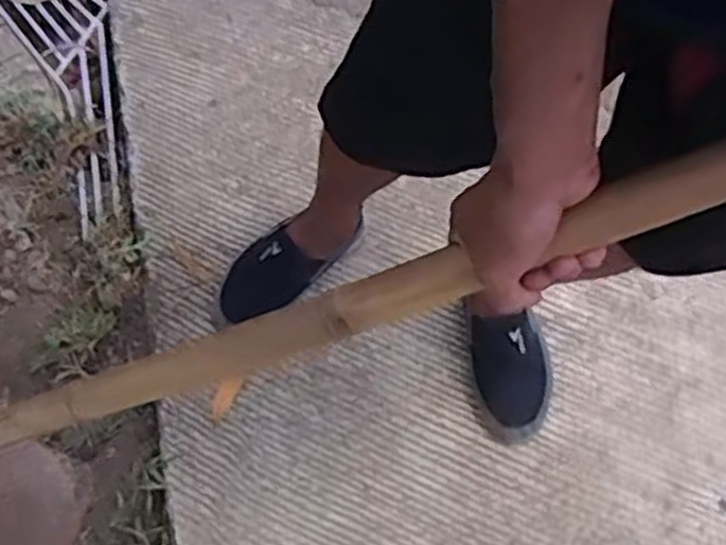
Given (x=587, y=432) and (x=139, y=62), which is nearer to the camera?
(x=587, y=432)

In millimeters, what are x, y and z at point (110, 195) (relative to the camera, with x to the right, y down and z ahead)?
(-399, -121, 1297)

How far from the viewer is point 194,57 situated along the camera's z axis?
4.405 ft

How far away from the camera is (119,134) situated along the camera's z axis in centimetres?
133.2

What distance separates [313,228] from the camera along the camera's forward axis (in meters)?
1.114

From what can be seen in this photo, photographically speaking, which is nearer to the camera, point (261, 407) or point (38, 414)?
point (38, 414)

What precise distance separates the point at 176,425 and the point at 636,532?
1.992 feet

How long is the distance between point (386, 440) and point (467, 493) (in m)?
0.124

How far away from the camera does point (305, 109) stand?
132.1 cm

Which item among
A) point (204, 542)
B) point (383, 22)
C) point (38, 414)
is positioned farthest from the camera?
point (204, 542)

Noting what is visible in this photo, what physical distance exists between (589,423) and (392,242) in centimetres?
36.3

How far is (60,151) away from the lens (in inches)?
51.42

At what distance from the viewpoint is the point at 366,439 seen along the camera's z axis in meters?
1.156

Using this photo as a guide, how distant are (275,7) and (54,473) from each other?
0.807 metres

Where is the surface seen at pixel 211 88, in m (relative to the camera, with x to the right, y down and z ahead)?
(-0.245, -0.294, 1.328)

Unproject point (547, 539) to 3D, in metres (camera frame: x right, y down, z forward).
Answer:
(0.230, 0.338, 1.117)

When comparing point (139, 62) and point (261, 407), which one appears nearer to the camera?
point (261, 407)

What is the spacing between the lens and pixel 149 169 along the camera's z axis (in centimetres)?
126.4

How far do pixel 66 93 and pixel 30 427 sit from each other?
73.8cm

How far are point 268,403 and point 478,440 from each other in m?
0.286

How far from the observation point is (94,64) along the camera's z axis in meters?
1.410

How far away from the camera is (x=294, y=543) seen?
109.7 cm

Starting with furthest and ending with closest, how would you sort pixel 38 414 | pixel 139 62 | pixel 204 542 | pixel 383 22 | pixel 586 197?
pixel 139 62, pixel 204 542, pixel 38 414, pixel 383 22, pixel 586 197
